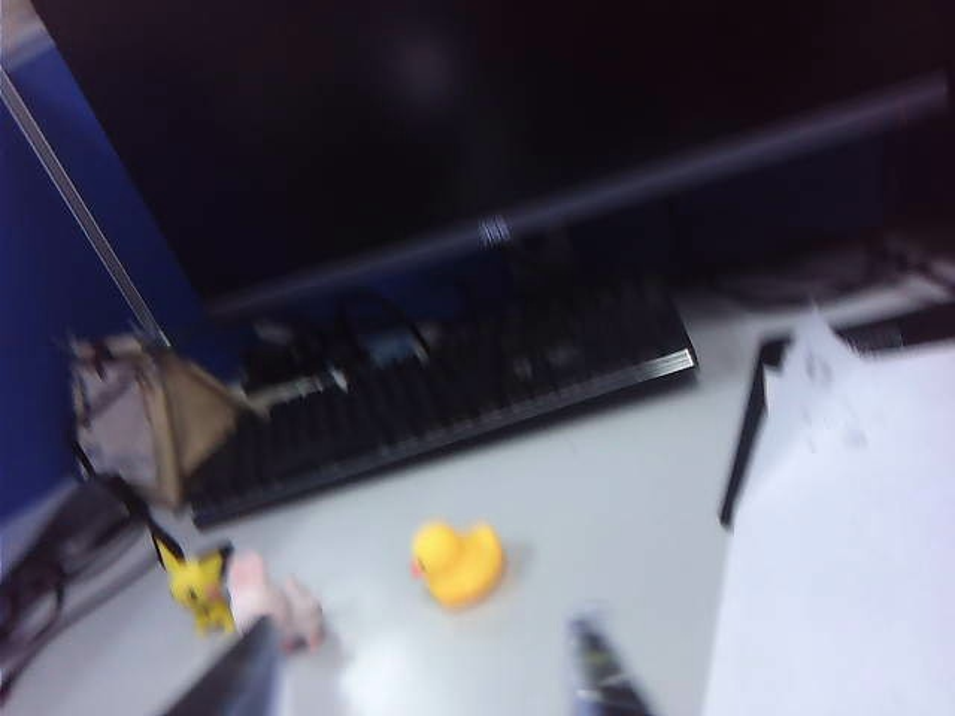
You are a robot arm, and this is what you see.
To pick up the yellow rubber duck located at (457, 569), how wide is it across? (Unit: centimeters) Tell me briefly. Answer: The yellow rubber duck located at (457, 569): about 5.2cm.
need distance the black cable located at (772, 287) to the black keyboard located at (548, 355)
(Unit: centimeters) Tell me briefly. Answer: Just about 20.8cm.
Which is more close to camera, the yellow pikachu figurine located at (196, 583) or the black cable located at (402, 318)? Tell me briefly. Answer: The yellow pikachu figurine is the nearer one.
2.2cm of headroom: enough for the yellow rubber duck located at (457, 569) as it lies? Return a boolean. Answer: false
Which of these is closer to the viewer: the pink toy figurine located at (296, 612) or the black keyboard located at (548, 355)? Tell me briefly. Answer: The pink toy figurine is closest.
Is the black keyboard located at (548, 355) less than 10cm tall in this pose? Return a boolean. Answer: true
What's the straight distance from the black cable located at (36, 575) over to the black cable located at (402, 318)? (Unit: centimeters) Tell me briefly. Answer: The distance is about 40.6cm.
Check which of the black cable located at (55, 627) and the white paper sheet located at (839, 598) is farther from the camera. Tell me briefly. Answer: The black cable, it's more distant.
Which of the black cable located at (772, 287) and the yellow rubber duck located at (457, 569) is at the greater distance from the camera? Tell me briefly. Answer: Farther: the black cable
